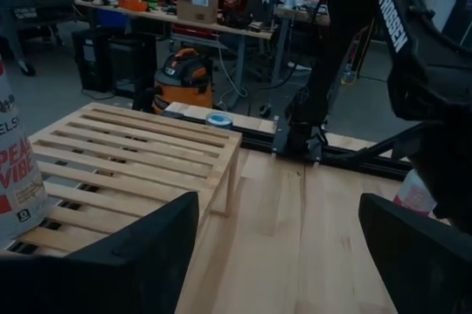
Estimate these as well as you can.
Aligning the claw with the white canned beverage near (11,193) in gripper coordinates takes 7.9 in to the left and 1.6 in down.
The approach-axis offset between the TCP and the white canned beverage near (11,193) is 3.7 in.
